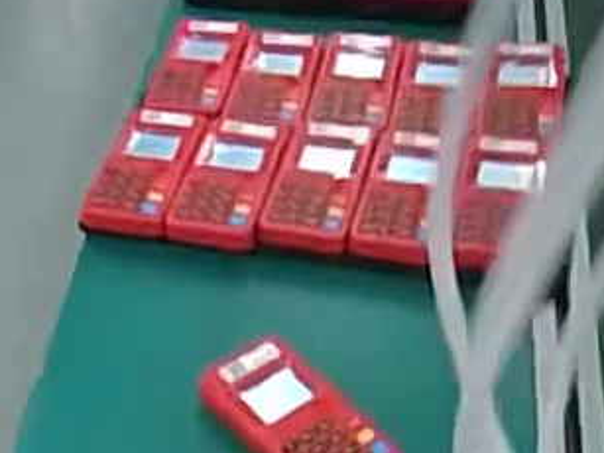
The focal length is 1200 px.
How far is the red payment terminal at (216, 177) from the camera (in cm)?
86.5
